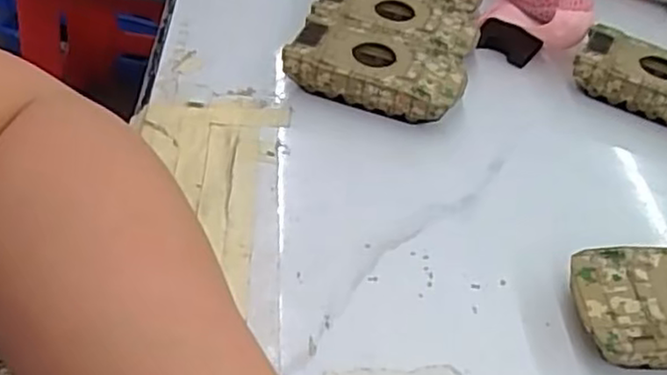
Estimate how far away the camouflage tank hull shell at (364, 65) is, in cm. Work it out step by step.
Edges: (285, 45), (461, 98)
Actual size ≈ 10.4 cm
Size in the image = √((461 − 285)² + (98 − 45)²) = 184 px
Focal length ≈ 690 px
Depth = focal length × actual size / size in the image = 690 × 10.4 / 184 = 39.0 cm
